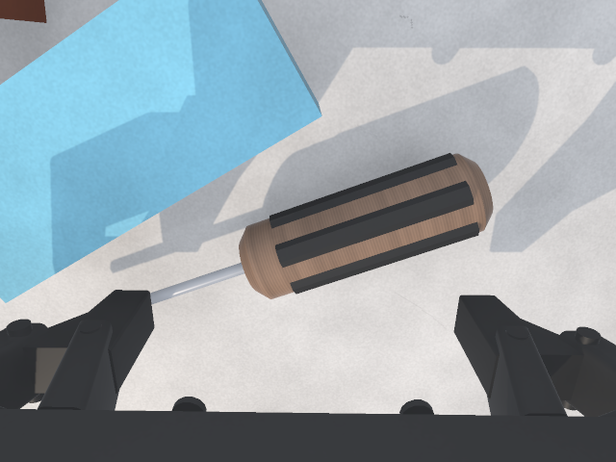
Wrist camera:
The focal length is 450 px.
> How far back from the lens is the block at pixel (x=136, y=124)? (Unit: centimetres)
9.1
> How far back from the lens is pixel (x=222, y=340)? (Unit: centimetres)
13.9
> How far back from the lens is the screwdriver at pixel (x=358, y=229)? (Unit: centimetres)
10.2
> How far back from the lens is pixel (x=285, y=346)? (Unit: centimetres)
14.0
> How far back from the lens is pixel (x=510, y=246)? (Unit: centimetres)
12.8
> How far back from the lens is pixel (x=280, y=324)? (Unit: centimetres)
13.7
